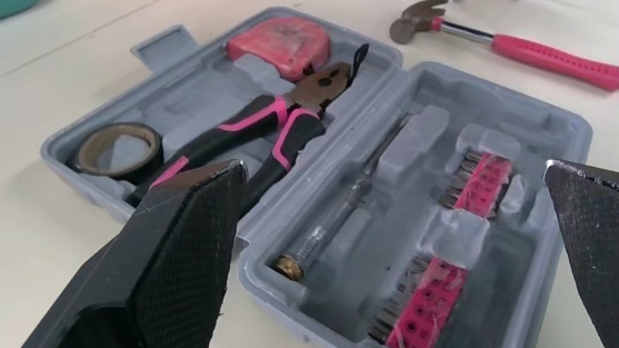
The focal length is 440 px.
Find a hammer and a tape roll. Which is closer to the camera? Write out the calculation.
Hammer: pixel (423, 16), depth ≈ 36.7 cm
Tape roll: pixel (102, 141), depth ≈ 23.7 cm
Depths: 23.7 < 36.7
Answer: tape roll
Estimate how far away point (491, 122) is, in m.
0.28
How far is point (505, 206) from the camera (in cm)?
22.1
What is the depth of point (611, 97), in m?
0.32
